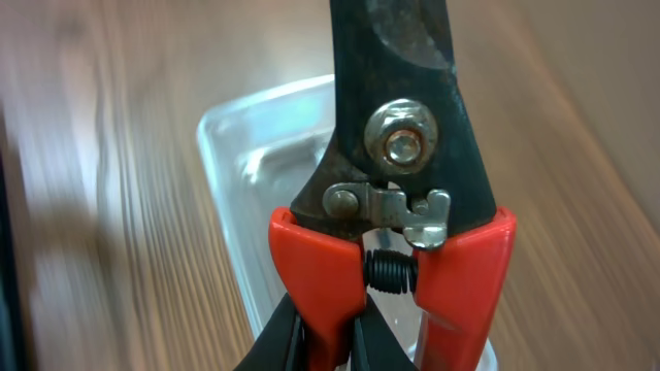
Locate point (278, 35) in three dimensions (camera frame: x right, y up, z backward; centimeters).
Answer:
(-7.0, 21.6, -48.4)

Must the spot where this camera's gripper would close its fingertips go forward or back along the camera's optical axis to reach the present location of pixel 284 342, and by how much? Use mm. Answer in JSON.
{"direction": "back", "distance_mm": 29}

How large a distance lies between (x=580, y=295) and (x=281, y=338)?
0.471m

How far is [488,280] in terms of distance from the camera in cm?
7.8

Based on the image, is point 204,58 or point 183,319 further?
point 204,58

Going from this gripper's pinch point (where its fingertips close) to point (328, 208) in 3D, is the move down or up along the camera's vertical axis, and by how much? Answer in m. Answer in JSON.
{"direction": "up", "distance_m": 0.029}

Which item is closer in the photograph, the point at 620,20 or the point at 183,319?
the point at 183,319

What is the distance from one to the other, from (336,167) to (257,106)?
0.394 metres

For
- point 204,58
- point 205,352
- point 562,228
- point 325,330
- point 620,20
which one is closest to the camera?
point 325,330

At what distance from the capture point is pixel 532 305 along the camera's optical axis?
0.392m

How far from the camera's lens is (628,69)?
503mm

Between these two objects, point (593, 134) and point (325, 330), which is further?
point (593, 134)

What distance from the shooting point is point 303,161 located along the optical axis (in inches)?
16.85

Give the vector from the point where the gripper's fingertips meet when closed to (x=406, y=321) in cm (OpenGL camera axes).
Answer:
(9.1, -12.0, -28.3)

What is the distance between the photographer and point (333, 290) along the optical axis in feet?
0.257

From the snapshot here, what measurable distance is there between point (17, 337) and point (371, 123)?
0.458 m

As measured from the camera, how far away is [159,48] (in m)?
0.464

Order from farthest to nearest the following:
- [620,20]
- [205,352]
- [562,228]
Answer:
[620,20]
[562,228]
[205,352]

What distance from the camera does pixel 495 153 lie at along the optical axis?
0.451 m

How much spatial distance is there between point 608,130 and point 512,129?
13.7cm

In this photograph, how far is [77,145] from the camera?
1.359 feet

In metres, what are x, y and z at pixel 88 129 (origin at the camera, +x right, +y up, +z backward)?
(-0.304, 0.070, -0.422)

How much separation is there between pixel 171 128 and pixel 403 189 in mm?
422

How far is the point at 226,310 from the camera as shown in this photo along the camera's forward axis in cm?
36.8

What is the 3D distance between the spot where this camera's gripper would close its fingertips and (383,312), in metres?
0.312

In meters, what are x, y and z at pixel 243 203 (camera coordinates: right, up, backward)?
(-0.101, -0.023, -0.406)

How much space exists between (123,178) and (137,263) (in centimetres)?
10.6
